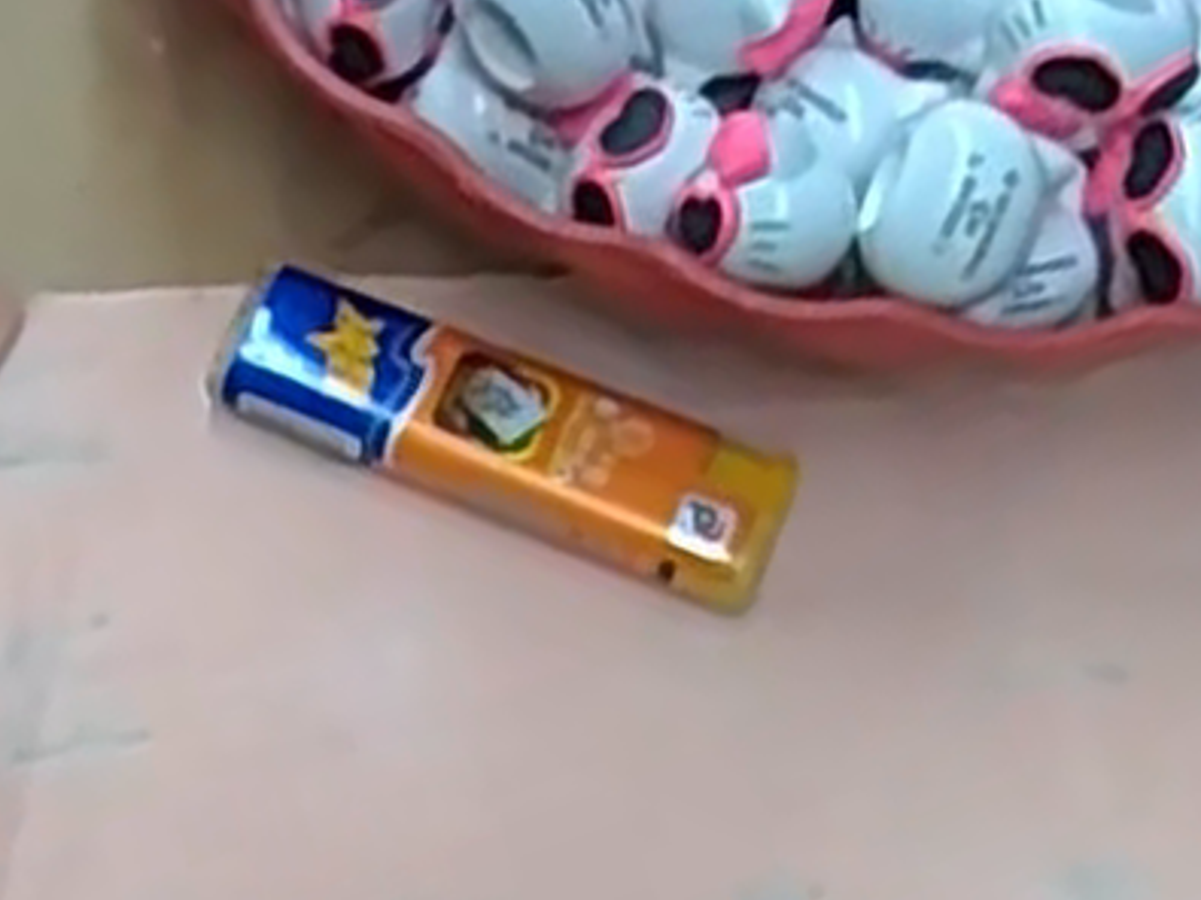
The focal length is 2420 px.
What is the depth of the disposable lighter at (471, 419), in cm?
33.3
